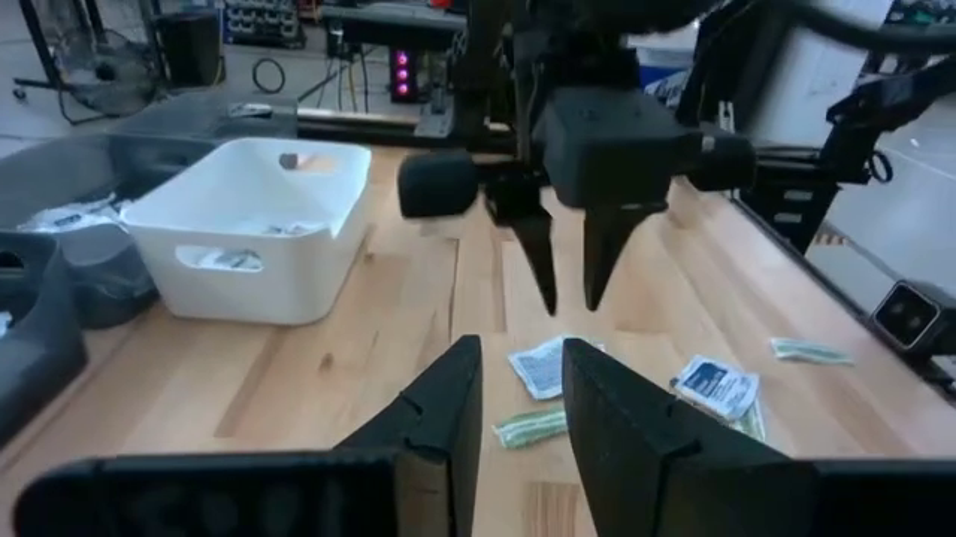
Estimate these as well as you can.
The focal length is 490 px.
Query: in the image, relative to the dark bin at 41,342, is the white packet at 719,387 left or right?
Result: Right
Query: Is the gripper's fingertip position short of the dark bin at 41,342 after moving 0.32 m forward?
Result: No
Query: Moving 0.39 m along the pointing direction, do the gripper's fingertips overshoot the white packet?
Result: Yes
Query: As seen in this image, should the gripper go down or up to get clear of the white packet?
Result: Up
